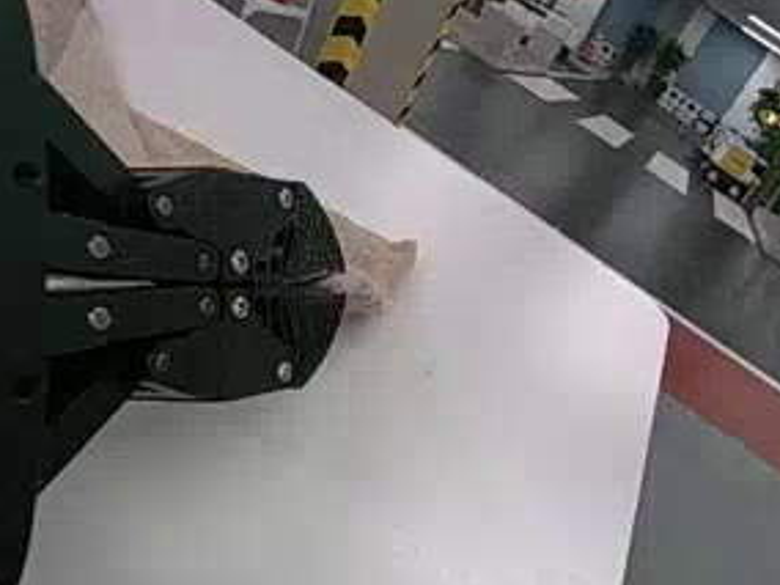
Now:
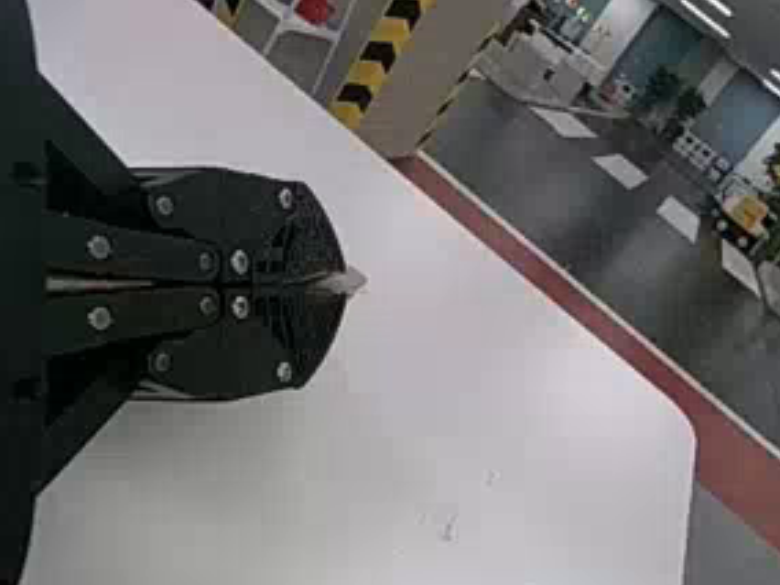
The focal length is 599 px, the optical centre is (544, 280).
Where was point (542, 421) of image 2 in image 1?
[517, 302]
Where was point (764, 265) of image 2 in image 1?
[757, 211]
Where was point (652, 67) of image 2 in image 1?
[629, 23]
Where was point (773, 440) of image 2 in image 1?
[775, 376]
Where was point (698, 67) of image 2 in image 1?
[676, 19]
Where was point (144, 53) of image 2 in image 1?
[117, 9]
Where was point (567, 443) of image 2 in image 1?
[541, 319]
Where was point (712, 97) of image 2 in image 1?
[692, 48]
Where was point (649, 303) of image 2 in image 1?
[646, 258]
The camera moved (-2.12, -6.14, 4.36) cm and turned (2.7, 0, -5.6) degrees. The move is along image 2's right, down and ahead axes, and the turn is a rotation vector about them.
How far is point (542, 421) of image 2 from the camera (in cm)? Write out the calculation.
Match in image 1: (517, 302)
Lens distortion: small
Corrected for the turn = (517, 302) rotated by (-2.7, 0, 5.6) degrees = (514, 328)
Disparity in y = 328 - 421 = -93 px
Pixels from centre = 328 - 280 = 48 px
Depth = (focal length * move down - pixels from centre * move ahead) / disparity = (599 * (-6.14) - 48 * 4.36) / (-93) = (-3677.86 - 209.28) / (-93) = -3887.14 / (-93) = 41.8 cm
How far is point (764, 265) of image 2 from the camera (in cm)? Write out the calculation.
Match in image 1: (757, 211)
Lens distortion: small
Corrected for the turn = (757, 211) rotated by (-2.7, 0, 5.6) degrees = (761, 260)
Disparity in y = 260 - 265 = -5 px, too small to triangulate
Estimated depth: about 839.6 cm
